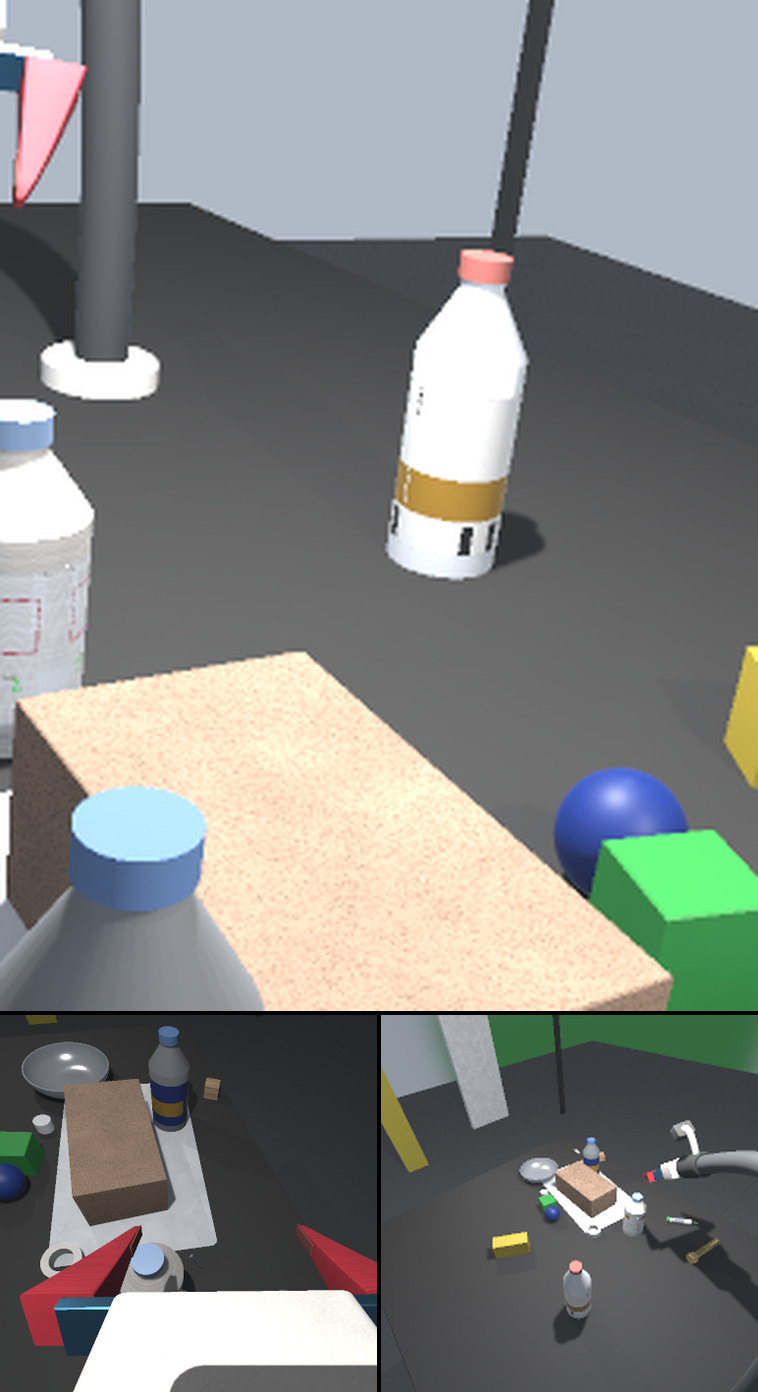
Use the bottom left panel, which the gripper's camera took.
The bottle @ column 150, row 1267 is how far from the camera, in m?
The bottle @ column 150, row 1267 has a depth from the camera of 0.248 metres.
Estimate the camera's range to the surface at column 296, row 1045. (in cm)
The surface at column 296, row 1045 lies at roughly 230.0 centimetres from the camera.
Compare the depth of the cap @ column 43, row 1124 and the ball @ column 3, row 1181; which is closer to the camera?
For the cap @ column 43, row 1124 versus the ball @ column 3, row 1181, closer to the camera is the ball.
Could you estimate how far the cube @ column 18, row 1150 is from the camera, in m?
From where the picture was taken, the cube @ column 18, row 1150 is about 0.435 metres away.
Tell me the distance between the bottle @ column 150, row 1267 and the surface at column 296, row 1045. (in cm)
In the real scene, the bottle @ column 150, row 1267 and the surface at column 296, row 1045 are separated by 267.6 centimetres, point to point.
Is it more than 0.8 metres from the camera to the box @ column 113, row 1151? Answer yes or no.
no
